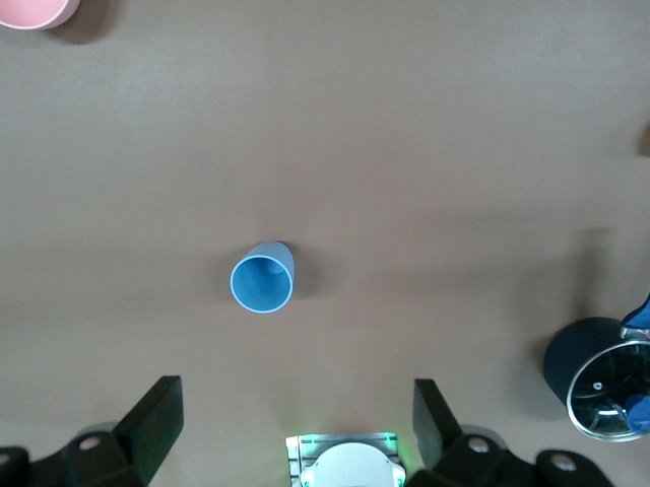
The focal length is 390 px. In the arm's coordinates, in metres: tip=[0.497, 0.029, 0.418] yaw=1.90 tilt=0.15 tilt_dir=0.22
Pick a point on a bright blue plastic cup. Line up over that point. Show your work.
Bright blue plastic cup: pixel (262, 276)
Where the gripper would land: (321, 208)
Offset right in the image ≈ -0.088 m
Offset up in the image ≈ -0.096 m
Image right, in the arm's axes = (cos(yaw), sin(yaw)) = (cos(1.90), sin(1.90)) = (-0.323, 0.946)
Image up, in the arm's axes = (-sin(yaw), cos(yaw)) = (-0.946, -0.323)
Move = offset right · image right + offset up · image up = -0.088 · (-0.323, 0.946) + (-0.096) · (-0.946, -0.323) = (0.119, -0.052) m
Goal = tip + move = (0.497, 0.029) + (0.119, -0.052) = (0.616, -0.023) m
Length of the move = √(0.119² + (-0.052)²) = 0.130 m
Lined up before moving (within 0.02 m)? 0.130 ≥ 0.02, so no
